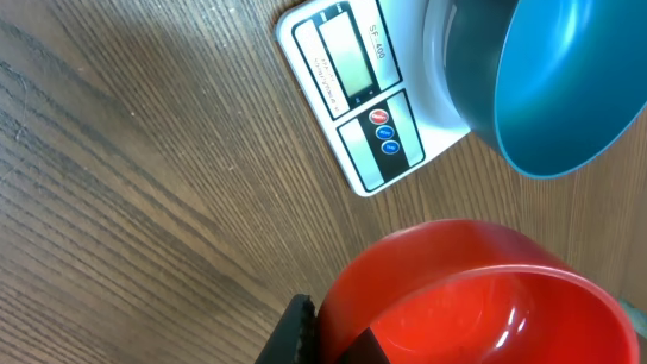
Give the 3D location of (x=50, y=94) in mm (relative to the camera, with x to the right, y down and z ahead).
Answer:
(-138, -44, 196)

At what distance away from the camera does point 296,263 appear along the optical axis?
32.7cm

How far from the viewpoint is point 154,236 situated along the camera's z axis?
257 millimetres

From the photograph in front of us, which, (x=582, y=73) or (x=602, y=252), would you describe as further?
(x=602, y=252)

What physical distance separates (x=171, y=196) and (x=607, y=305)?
233 mm

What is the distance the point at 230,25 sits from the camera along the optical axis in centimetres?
21.9

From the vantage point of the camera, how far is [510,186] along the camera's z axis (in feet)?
1.38

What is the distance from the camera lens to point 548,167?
254mm

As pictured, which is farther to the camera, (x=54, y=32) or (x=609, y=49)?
(x=609, y=49)

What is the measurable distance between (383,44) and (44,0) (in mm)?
180

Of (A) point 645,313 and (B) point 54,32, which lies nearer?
(B) point 54,32

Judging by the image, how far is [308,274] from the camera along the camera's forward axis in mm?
340

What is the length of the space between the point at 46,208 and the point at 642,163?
0.70 m

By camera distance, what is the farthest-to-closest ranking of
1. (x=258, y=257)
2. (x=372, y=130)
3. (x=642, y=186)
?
(x=642, y=186), (x=258, y=257), (x=372, y=130)

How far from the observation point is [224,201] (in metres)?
0.27

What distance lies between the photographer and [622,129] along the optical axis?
10.31 inches

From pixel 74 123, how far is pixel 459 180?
315 mm

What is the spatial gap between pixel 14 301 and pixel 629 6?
43.7 cm

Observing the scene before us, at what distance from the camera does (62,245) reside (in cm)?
23.3

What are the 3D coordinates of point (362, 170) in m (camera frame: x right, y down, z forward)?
(0.029, -0.009, 0.292)

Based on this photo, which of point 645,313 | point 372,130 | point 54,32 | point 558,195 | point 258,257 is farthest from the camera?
point 645,313

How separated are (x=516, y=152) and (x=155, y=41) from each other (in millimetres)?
233

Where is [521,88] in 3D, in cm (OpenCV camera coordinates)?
(15.1, -7.1, 28.9)
